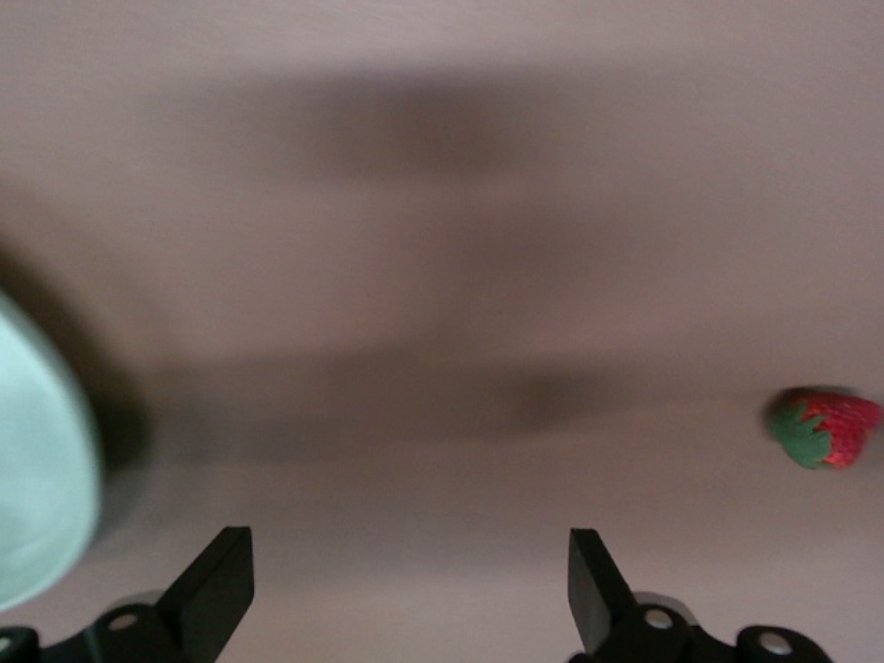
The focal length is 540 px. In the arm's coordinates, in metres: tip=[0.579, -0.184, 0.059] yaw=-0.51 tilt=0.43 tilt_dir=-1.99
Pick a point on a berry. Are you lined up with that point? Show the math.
Berry: pixel (825, 427)
Going straight down, the gripper lands at: (413, 410)
Offset right in the picture: about 0.168 m
Offset up in the picture: about -0.006 m
Picture right, in the arm's axes = (cos(yaw), sin(yaw)) = (cos(-0.51), sin(-0.51)) = (0.873, -0.488)
Picture up, in the arm's axes = (-sin(yaw), cos(yaw)) = (0.488, 0.873)
Move = offset right * picture right + offset up * picture up = 0.168 * (0.873, -0.488) + (-0.006) * (0.488, 0.873) = (0.144, -0.087) m
New position = tip + move = (0.579, -0.184) + (0.144, -0.087) = (0.723, -0.271) m
Distance to move = sqrt(0.144^2 + (-0.087)^2) = 0.168 m
Lined up (within 0.02 m)? 0.168 >= 0.02, so no
